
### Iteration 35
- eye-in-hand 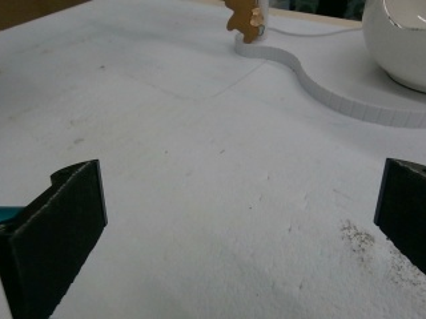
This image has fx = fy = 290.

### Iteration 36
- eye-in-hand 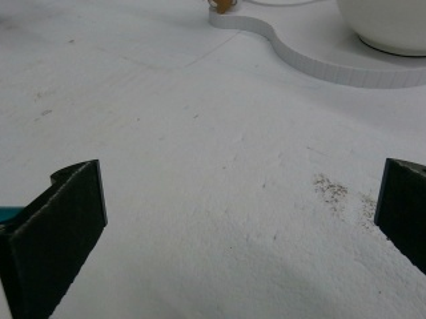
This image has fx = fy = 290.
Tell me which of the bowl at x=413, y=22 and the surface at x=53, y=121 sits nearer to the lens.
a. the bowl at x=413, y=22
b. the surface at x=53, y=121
a
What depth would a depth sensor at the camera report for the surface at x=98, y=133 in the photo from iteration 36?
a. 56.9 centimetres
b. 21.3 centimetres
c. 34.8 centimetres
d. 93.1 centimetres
b
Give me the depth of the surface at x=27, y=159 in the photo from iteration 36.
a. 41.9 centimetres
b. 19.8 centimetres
b
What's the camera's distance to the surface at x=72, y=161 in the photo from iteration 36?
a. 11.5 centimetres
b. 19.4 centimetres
b
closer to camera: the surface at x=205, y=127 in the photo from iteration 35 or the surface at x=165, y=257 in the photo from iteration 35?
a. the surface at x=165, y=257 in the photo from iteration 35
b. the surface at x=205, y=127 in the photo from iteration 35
a
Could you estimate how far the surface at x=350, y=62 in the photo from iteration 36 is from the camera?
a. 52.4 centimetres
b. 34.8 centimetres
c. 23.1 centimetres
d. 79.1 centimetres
c
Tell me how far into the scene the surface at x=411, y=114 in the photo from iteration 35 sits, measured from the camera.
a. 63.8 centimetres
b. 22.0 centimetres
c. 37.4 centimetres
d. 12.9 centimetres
b
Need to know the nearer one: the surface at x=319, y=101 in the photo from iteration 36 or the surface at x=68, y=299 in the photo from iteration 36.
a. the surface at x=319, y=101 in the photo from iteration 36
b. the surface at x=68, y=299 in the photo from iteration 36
b
